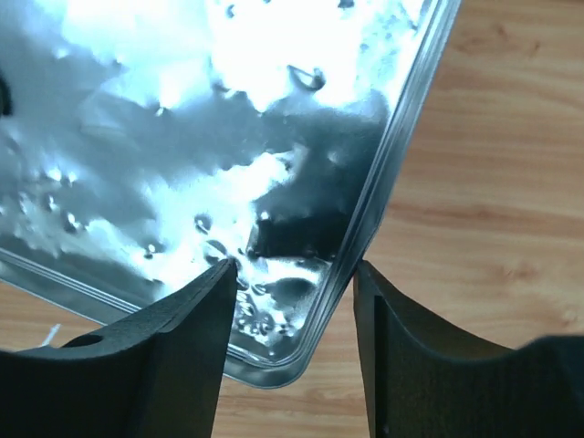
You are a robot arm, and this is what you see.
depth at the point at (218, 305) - 120 mm
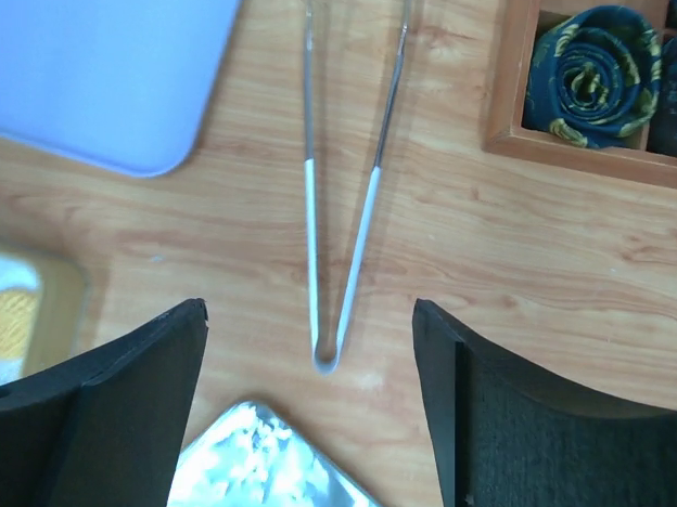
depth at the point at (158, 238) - 334 mm
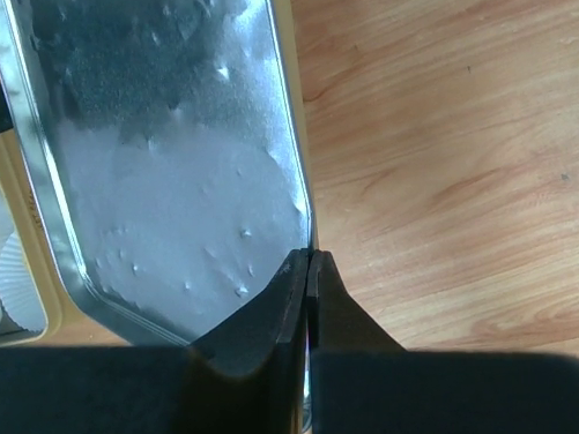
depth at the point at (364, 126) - 308 mm
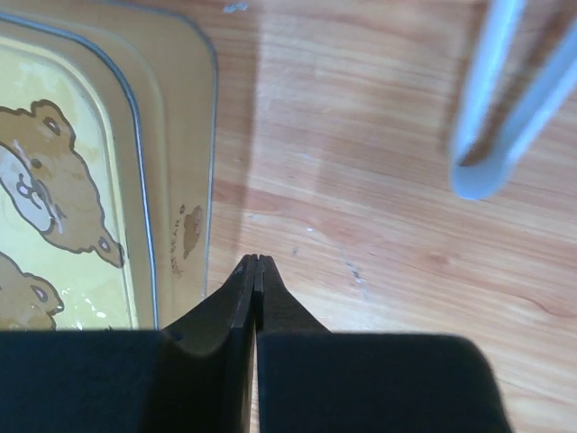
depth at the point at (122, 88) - 109 mm
